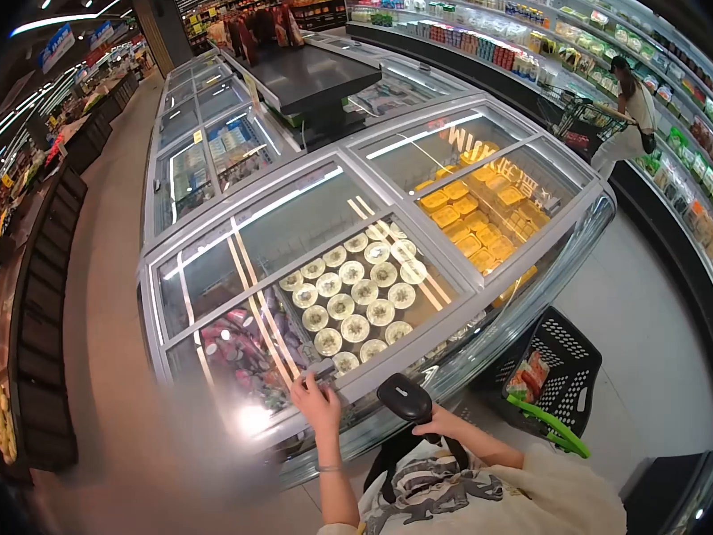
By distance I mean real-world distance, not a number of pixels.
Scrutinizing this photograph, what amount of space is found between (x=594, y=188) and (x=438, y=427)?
3.237 feet

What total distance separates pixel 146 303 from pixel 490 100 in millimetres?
1632

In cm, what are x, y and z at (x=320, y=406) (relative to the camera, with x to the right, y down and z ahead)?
(-6.8, 25.4, 45.5)

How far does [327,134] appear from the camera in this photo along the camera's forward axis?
864mm

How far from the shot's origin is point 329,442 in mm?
421

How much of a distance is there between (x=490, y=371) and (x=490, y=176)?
35.16 inches

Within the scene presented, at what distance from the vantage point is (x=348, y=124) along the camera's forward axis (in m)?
0.919

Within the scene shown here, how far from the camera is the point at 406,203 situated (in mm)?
722

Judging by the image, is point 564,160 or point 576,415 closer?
point 576,415

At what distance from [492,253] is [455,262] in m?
0.574

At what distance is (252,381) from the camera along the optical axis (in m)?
0.888

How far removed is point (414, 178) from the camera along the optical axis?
1112mm

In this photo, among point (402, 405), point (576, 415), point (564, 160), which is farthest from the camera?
point (564, 160)

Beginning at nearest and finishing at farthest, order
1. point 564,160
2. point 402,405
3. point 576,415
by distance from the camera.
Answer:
point 402,405, point 576,415, point 564,160

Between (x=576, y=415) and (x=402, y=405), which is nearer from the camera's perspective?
(x=402, y=405)

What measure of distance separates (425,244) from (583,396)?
894 mm

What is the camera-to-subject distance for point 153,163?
3.594 ft

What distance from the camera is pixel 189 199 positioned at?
1.324m

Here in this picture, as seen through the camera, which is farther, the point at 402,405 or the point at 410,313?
the point at 410,313

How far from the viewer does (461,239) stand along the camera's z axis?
112.5 centimetres

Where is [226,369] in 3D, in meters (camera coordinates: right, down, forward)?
(-0.477, 0.372, 0.872)

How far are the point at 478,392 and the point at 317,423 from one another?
99.7 cm

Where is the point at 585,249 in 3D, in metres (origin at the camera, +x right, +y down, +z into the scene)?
(0.836, -0.067, 0.741)
